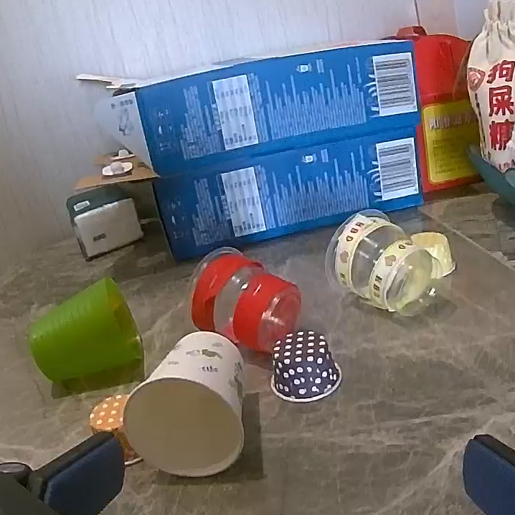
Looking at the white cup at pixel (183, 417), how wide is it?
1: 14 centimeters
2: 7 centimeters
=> 2: 7 centimeters
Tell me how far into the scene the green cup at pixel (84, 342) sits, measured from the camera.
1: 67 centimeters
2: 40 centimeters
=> 2: 40 centimeters
